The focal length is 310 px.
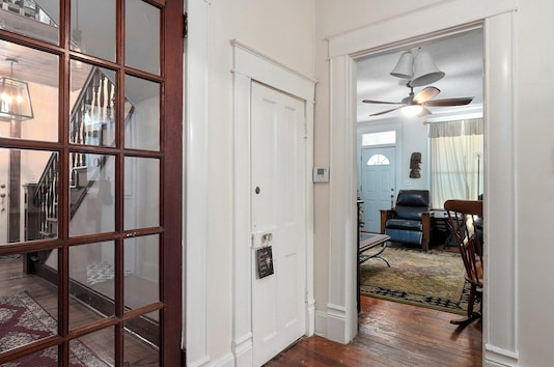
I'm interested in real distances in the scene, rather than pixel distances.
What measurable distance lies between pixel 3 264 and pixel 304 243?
190 centimetres

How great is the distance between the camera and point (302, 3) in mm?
2521

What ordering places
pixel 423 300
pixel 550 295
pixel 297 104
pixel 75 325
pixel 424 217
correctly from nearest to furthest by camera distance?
pixel 75 325 → pixel 550 295 → pixel 297 104 → pixel 423 300 → pixel 424 217

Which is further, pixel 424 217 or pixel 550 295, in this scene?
pixel 424 217

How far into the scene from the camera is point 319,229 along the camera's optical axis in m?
2.59

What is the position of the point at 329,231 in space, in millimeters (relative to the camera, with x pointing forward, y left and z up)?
(2530, -415, -386)

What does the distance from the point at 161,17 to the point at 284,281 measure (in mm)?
1847

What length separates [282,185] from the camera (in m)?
2.30

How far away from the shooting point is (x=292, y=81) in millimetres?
2350

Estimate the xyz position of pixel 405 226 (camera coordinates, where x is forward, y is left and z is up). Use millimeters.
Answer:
(5956, -2379, -803)

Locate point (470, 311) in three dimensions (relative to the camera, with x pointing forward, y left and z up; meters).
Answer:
(2.83, -1.69, -1.13)

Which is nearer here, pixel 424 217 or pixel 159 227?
pixel 159 227

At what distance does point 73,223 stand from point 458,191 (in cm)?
690

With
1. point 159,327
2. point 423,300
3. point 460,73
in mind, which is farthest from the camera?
point 460,73

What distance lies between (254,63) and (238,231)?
1080 millimetres

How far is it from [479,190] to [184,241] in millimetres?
6360

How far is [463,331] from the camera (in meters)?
2.67

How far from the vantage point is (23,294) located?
3.59 feet

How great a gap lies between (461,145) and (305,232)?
5.38 meters

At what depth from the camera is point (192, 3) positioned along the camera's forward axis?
5.37ft

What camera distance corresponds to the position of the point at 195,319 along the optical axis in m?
1.63

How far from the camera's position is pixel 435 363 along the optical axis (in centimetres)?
219

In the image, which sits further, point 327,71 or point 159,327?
point 327,71
